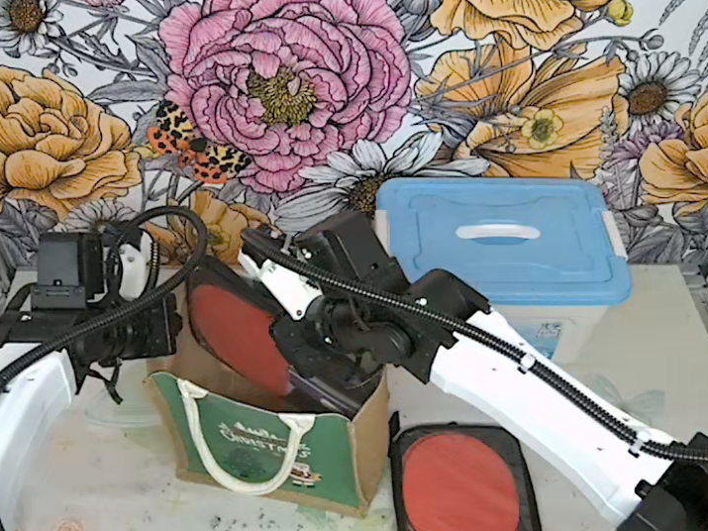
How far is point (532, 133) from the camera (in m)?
1.091
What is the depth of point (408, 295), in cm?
60.1
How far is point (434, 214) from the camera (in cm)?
107.1
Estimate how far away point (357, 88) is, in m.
1.039
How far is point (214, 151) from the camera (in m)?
1.120
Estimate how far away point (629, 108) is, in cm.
106.4
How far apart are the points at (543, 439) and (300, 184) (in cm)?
71.6
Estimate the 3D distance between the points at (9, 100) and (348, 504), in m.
0.718
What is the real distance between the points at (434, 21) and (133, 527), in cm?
75.1
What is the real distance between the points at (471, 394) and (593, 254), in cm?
52.7
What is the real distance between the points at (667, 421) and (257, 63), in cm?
75.8
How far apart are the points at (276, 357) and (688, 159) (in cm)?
75.5
